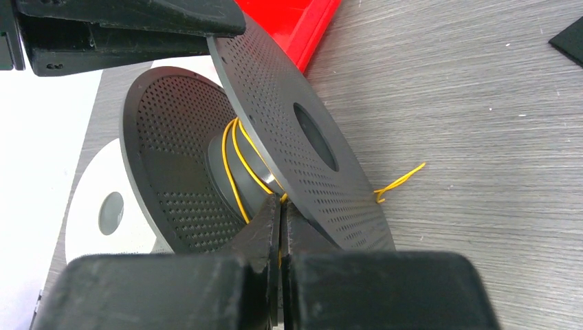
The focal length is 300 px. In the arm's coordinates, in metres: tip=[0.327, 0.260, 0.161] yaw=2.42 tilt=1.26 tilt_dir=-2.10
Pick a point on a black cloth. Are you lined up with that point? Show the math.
Black cloth: pixel (567, 40)
Where the gripper would land, going straight down: (366, 233)
Offset right in the picture ≈ 0.169 m
Offset up in the picture ≈ 0.132 m
Picture right, in the arm's axes = (cos(yaw), sin(yaw)) = (cos(2.42), sin(2.42)) = (-0.751, 0.661)
Picture up, in the arm's axes = (-sin(yaw), cos(yaw)) = (-0.661, -0.751)
Move = offset right * picture right + offset up * picture up = 0.169 * (-0.751, 0.661) + 0.132 * (-0.661, -0.751) = (-0.214, 0.013) m
Goal = tip + move = (0.327, 0.260) + (-0.214, 0.013) = (0.113, 0.273) m
Distance to move = sqrt((-0.214)^2 + 0.013^2) = 0.214 m
Lined up (within 0.02 m)? 0.214 >= 0.02, so no
